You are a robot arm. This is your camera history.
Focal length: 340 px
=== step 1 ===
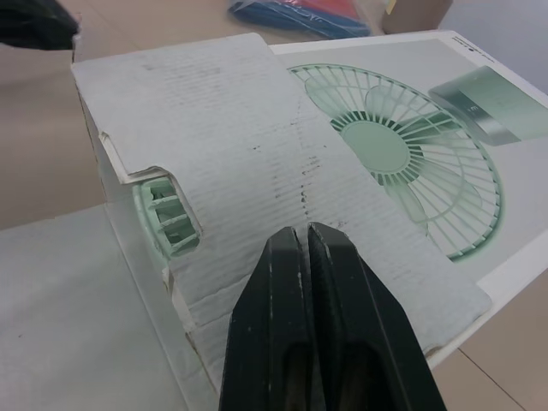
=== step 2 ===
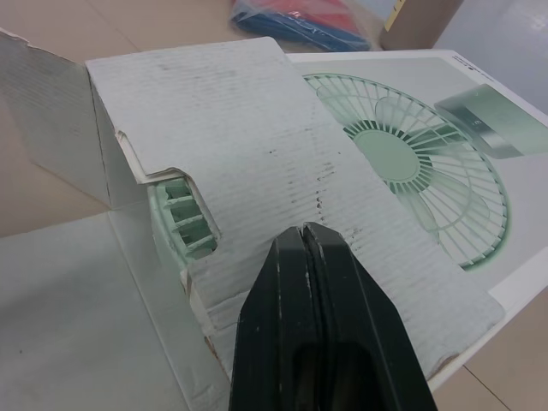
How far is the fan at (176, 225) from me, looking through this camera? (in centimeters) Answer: about 10.2 cm
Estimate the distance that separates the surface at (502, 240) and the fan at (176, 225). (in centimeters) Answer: about 12.5 cm
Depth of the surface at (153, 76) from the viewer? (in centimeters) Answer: about 12.6 cm
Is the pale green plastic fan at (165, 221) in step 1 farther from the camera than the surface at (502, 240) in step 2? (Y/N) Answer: N
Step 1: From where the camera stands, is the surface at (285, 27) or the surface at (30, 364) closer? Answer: the surface at (30, 364)
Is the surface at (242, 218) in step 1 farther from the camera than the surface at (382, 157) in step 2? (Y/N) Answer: N
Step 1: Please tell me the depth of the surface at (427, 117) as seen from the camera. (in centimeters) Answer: about 16.2 cm
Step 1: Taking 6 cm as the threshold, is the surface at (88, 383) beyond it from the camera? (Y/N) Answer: Y
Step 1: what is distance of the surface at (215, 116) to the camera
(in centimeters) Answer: about 12.3 cm
